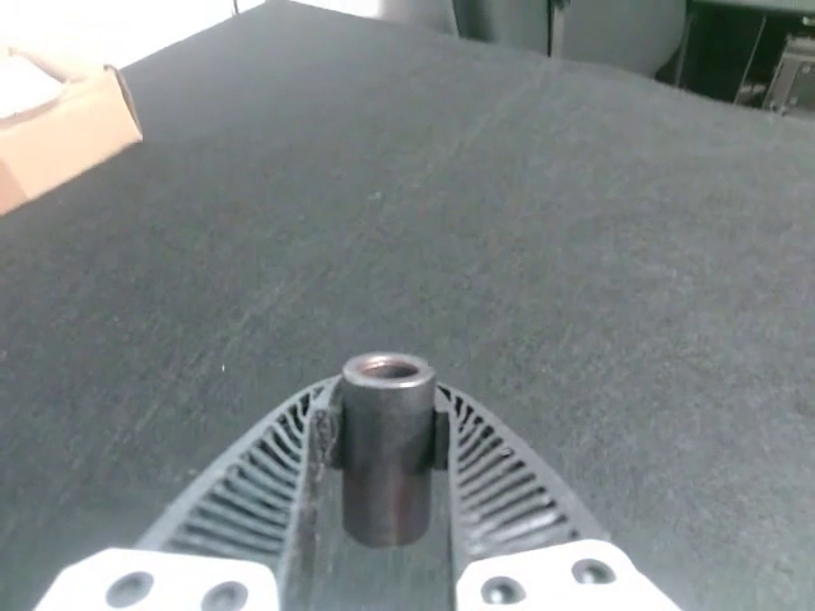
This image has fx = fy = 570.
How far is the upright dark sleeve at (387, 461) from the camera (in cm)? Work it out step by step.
Actual size ≈ 4.2 cm
Endpoints: (387, 351), (387, 546)
Size in pixels = 546 - 351 = 195 px
Distance = focal length · actual size / size in pixels = 570 · 4.2 / 195 = 12.3 cm
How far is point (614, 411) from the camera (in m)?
0.223
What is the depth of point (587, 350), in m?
0.243
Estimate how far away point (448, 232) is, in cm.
30.2
